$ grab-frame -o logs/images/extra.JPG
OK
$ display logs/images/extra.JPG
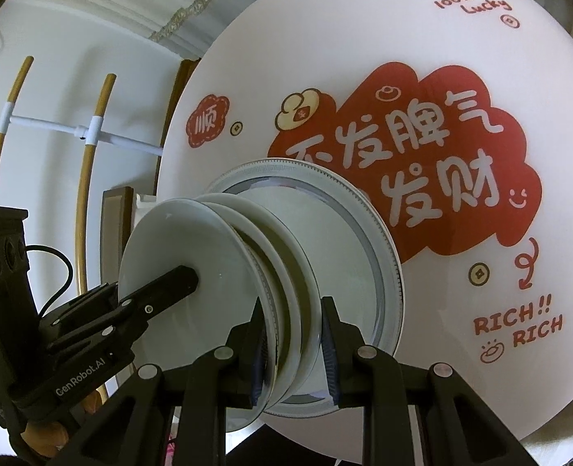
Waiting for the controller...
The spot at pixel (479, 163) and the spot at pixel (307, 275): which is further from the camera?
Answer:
That's the spot at pixel (479, 163).
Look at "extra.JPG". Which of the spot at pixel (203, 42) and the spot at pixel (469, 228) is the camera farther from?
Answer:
I'd go with the spot at pixel (203, 42).
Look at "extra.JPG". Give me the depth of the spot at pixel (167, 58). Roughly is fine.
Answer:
I'd estimate 1.34 m.
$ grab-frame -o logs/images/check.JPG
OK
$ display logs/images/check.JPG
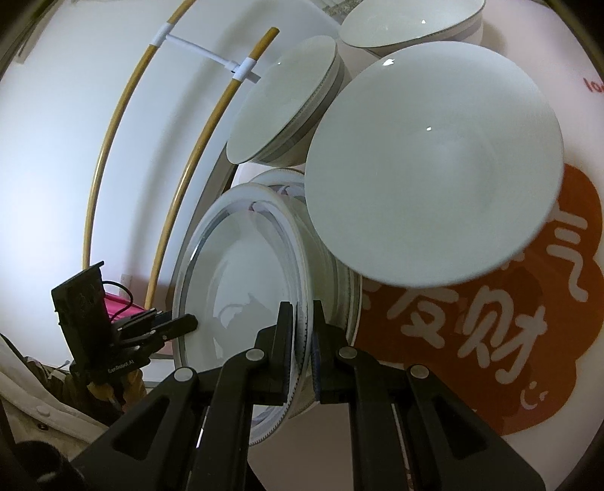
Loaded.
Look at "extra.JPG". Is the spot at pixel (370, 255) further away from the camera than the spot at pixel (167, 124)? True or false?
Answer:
False.
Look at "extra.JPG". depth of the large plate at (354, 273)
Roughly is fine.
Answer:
It's roughly 0.17 m from the lens.
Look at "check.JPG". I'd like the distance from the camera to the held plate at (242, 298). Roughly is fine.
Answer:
Roughly 0.17 m.
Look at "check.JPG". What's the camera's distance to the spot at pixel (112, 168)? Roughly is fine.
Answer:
I'd say 0.99 m.
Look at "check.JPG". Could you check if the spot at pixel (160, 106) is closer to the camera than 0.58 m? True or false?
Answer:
False.
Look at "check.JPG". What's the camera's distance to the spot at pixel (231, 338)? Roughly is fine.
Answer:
I'd estimate 0.17 m.
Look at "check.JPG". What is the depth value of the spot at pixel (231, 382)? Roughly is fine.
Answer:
The depth is 0.06 m.
